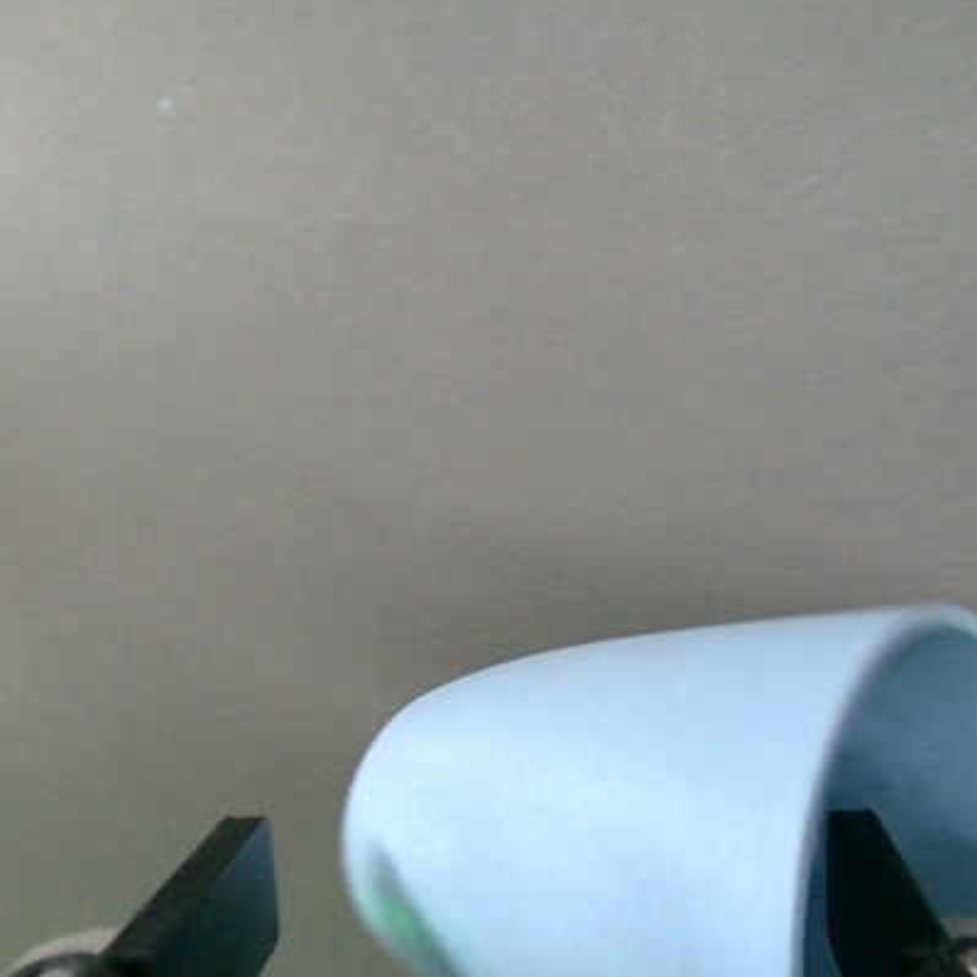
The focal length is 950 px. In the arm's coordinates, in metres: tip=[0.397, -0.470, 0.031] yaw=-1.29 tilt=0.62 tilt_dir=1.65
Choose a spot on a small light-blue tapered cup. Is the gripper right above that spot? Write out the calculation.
Small light-blue tapered cup: at (583, 831)
Spot straight below the gripper: (555, 876)
Offset right in the picture ≈ 0.032 m
Offset up in the picture ≈ 0.022 m
Picture right, in the arm's axes = (cos(yaw), sin(yaw)) = (cos(-1.29), sin(-1.29)) = (0.277, -0.961)
Picture up, in the arm's axes = (-sin(yaw), cos(yaw)) = (0.961, 0.277)
Move = offset right × picture right + offset up × picture up = 0.032 × (0.277, -0.961) + 0.022 × (0.961, 0.277) = (0.030, -0.025) m
Target = tip + move = (0.397, -0.470) + (0.030, -0.025) = (0.427, -0.495) m
Length of the move = √(0.030² + (-0.025)²) = 0.039 m
Lined up (within 0.02 m)? 0.039 ≥ 0.02, so no
